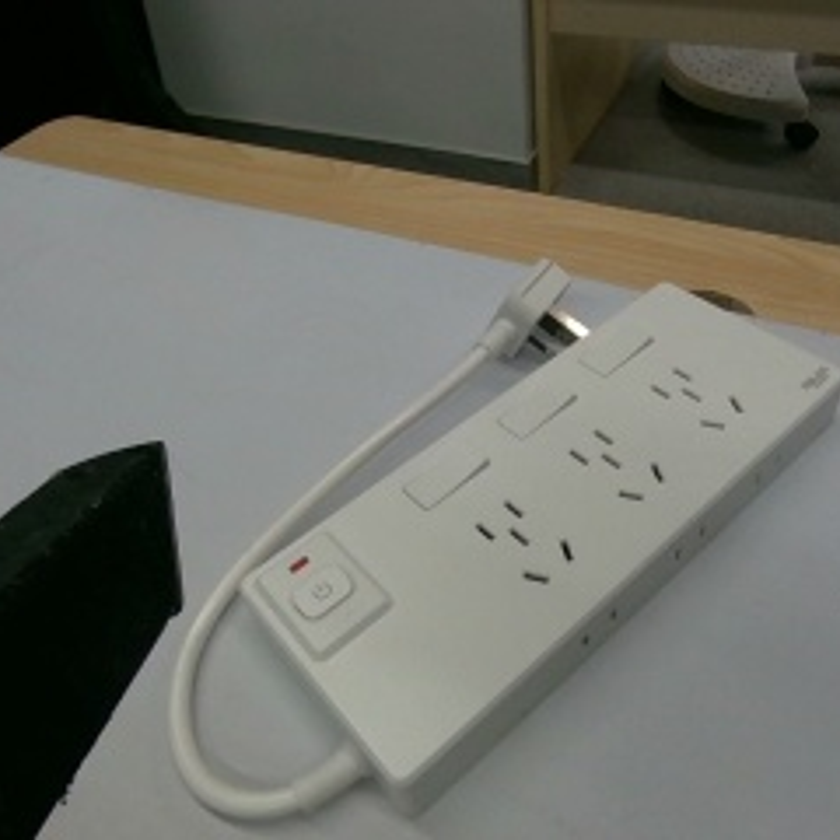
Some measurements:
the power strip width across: 87 mm.
